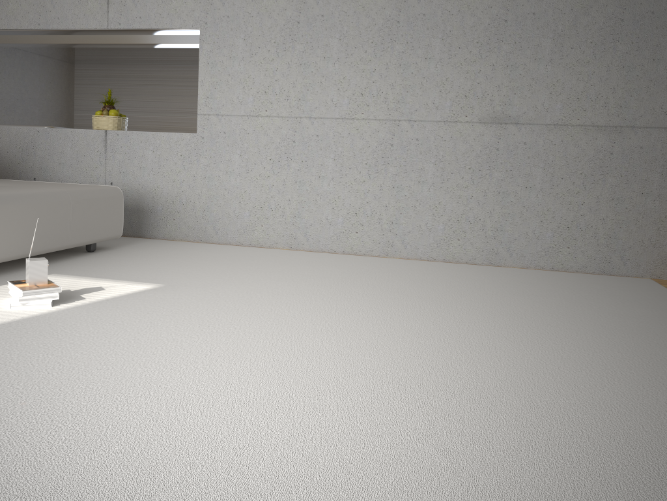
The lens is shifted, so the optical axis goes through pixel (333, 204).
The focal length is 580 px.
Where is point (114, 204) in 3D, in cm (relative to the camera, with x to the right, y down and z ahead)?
(-179, 0, 471)

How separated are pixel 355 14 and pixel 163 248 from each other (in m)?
2.60

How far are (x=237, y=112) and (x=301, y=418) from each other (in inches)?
150

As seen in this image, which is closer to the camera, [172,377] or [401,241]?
[172,377]

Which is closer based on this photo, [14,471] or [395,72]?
[14,471]

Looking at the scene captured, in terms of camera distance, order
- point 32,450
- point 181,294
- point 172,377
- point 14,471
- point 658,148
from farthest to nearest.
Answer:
point 658,148 > point 181,294 > point 172,377 > point 32,450 > point 14,471

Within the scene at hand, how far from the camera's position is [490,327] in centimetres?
296

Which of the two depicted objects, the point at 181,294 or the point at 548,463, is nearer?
the point at 548,463

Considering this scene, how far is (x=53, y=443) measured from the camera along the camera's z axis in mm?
1592

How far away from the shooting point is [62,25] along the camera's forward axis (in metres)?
5.56

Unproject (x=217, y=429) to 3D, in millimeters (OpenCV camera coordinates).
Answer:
(-344, 669, 1714)

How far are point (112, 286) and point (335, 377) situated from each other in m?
1.89

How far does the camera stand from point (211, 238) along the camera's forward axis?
536 cm

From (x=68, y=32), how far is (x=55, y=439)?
5.07m

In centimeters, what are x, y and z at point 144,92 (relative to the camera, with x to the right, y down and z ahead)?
(-323, -192, 988)

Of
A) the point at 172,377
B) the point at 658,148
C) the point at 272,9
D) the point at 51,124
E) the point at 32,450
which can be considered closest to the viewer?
the point at 32,450

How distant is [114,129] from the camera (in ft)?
19.2

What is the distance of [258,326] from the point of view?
278 centimetres

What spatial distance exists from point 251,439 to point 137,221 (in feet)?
13.8

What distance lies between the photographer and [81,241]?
4322mm

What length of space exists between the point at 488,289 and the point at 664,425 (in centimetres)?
199

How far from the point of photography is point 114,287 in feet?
11.3

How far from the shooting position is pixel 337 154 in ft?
16.6
